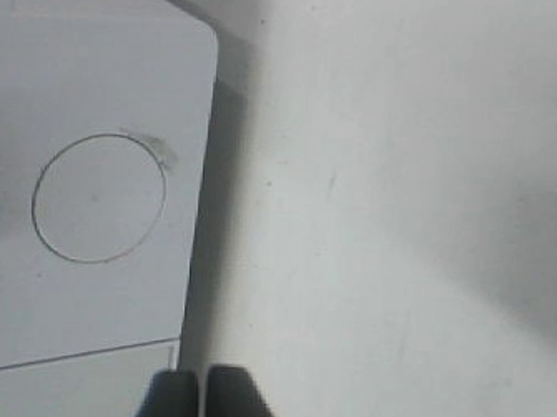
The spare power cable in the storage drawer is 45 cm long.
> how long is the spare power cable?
The spare power cable is 45 cm long.
> distance from the round button at (97, 198) to pixel (489, 361)?
~4.0 inches
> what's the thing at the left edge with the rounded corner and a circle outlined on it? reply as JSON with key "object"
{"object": "flat panel or casing with a circular outline"}
> Relative to pixel (489, 361), how far back does pixel (39, 55) sit?
~1.0 inches
> Distance from camera to the round button at (97, 198): does it exceed 3 inches? Reply YES or NO.
YES
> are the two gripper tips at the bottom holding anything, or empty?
The gripper tips look empty.
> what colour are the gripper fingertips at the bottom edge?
black or very dark grey
> Need the farther of pixel (177, 206) and pixel (491, 163) from the camera.
pixel (177, 206)
